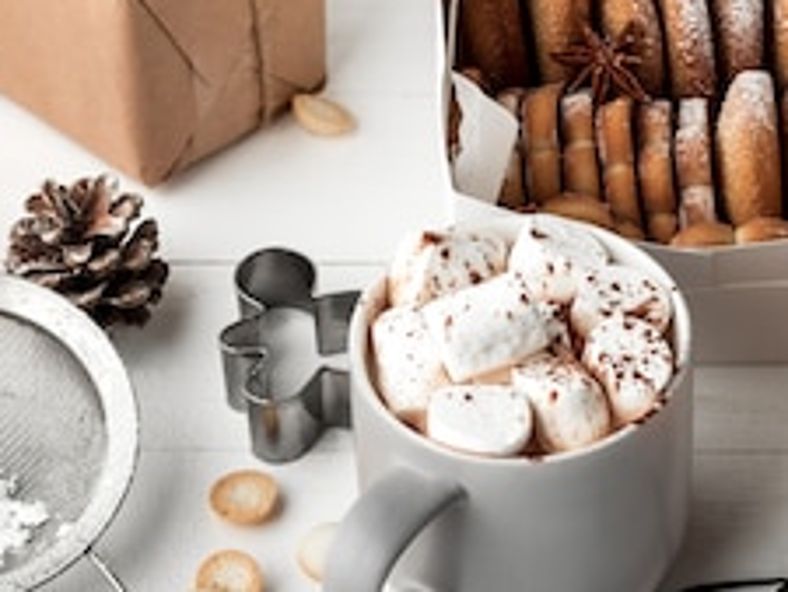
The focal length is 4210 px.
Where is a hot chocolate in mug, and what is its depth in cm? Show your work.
Position in the image: (513, 506)
Edge pixels: (327, 590), (691, 422)
Apparent size = sqrt((691 - 327)^2 + (590 - 422)^2) = 401 px
Real size: about 10.4 cm
Depth = focal length * real size / apparent size = 4210 * 10.4 / 401 = 109.2 cm
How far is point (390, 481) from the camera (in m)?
1.069
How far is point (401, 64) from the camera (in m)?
1.322
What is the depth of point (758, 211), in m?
1.201
